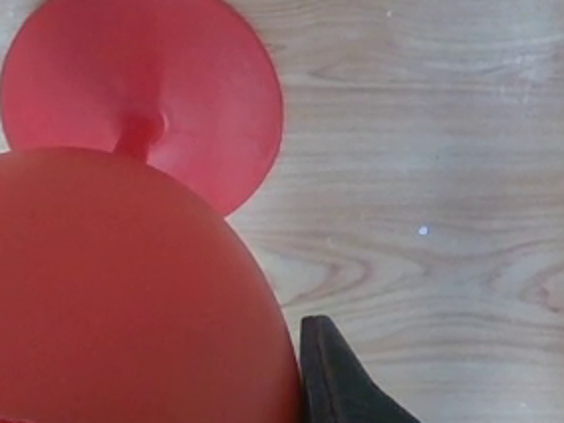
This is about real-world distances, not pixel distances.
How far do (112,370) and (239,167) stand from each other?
0.158 m

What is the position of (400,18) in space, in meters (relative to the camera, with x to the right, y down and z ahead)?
(0.030, -0.049, 0.219)

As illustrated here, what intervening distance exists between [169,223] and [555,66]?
0.498 feet

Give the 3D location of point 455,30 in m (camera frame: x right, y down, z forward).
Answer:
(0.045, -0.047, 0.221)

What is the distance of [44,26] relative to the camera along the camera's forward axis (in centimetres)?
21.4

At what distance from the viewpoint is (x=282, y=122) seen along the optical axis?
0.232 metres

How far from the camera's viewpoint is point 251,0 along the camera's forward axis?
0.707ft

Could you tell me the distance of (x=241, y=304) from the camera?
104mm

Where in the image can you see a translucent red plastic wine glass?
[20,302]

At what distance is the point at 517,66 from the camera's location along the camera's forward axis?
0.745 feet

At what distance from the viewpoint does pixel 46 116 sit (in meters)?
0.223

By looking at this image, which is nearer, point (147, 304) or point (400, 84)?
point (147, 304)

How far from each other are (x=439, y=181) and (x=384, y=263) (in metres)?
0.030

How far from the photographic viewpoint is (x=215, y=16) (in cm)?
21.5

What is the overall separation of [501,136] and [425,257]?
0.043m

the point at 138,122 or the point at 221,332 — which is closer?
the point at 221,332

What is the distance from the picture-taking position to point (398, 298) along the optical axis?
0.860 ft
